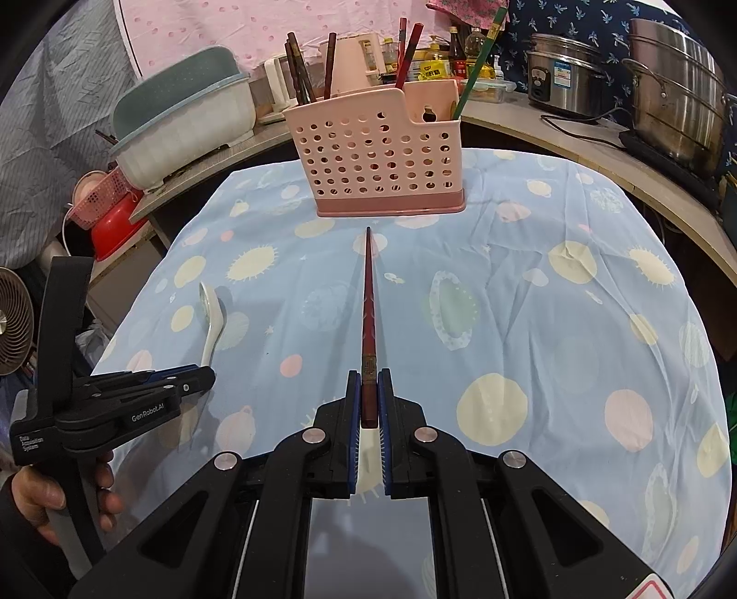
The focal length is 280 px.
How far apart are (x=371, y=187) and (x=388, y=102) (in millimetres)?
102

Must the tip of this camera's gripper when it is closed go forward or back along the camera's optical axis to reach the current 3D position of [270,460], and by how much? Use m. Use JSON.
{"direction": "back", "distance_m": 0.064}

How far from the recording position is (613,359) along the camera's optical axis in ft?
0.492

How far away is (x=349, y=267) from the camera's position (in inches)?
10.57

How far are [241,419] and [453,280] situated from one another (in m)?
0.201

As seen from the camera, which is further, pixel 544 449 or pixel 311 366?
pixel 311 366

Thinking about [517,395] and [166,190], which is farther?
[166,190]

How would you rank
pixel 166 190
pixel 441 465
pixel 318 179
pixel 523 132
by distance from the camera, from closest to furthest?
pixel 441 465, pixel 318 179, pixel 523 132, pixel 166 190

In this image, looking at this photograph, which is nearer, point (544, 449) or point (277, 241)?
point (544, 449)

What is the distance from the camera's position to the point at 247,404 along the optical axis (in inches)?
7.54

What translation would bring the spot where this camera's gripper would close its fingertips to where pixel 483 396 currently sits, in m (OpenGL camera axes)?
(0.070, -0.018, -0.037)

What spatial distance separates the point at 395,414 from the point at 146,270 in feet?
2.625

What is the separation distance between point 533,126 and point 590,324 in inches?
20.69

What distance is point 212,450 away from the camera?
0.167 meters

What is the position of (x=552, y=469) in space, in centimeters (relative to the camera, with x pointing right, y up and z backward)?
(10.5, -9.2, -12.2)

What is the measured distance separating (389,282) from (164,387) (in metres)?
0.191

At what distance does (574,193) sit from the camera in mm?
277

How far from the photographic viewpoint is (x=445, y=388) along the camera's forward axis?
0.577ft

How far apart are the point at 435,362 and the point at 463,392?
29 mm

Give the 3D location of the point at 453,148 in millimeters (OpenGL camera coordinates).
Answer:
(83, 163, -246)

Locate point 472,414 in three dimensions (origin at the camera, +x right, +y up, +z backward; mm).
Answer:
(63, -64, -160)

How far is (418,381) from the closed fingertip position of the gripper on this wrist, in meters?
0.063

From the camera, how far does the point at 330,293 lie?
25.0cm

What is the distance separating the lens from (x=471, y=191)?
0.317 metres

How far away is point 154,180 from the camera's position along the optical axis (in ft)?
1.694

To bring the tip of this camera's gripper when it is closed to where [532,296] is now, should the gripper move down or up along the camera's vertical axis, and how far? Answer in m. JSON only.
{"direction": "up", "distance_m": 0.047}

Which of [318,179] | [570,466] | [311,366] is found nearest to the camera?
[570,466]
